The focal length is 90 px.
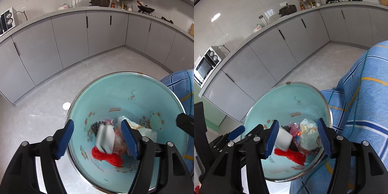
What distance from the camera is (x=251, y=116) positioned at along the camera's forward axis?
23.7cm

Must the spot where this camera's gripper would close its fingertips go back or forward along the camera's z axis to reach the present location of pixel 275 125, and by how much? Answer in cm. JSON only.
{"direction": "back", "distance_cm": 2.3}

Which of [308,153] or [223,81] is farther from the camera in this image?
[223,81]

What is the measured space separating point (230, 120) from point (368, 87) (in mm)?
1904

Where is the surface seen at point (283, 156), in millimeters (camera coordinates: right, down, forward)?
(-26, 187, 246)

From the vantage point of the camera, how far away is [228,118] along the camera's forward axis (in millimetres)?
1510

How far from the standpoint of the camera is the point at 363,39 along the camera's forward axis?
2.674ft

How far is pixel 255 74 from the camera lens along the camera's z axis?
100.6 centimetres

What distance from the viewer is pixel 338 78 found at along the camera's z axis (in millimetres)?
905

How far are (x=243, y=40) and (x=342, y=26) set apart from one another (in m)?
1.55

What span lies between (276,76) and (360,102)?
1.14m

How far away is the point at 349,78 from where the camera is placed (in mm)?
228

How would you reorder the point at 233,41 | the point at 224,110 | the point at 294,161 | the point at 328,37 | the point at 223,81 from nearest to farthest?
the point at 294,161 → the point at 223,81 → the point at 224,110 → the point at 233,41 → the point at 328,37

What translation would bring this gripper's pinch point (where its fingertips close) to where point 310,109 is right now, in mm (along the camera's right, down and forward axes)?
(49, -1, 138)

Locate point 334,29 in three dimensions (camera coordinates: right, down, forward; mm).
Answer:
(677, -1116, 1076)

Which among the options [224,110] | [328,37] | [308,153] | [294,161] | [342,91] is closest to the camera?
[294,161]

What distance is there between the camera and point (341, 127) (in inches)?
11.28

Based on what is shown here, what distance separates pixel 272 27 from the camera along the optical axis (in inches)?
32.19

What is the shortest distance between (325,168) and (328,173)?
0.01 metres

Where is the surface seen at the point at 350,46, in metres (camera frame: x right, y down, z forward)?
(0.963, -0.847, 1.120)

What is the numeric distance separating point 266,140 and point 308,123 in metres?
0.23

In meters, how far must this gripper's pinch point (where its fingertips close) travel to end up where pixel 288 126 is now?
0.19

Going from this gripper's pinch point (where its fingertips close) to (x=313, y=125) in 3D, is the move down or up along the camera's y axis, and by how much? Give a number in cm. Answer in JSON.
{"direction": "down", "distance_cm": 5.3}

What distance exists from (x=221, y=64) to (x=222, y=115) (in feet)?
4.56

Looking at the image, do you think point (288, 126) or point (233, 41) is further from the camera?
point (233, 41)

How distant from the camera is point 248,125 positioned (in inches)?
8.90
